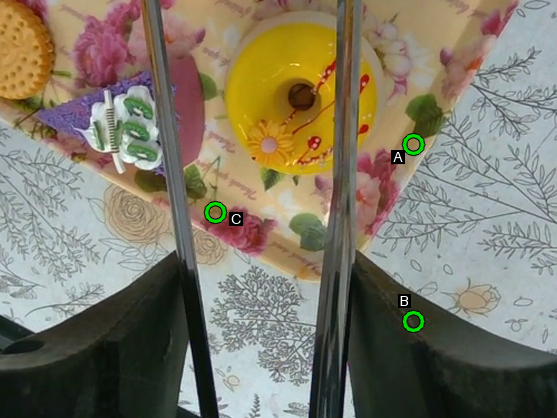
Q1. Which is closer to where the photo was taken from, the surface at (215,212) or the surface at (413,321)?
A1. The surface at (413,321).

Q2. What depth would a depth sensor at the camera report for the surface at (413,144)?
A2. Approx. 21.1 centimetres.

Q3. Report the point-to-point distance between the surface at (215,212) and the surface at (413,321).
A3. Approx. 16.8 centimetres.

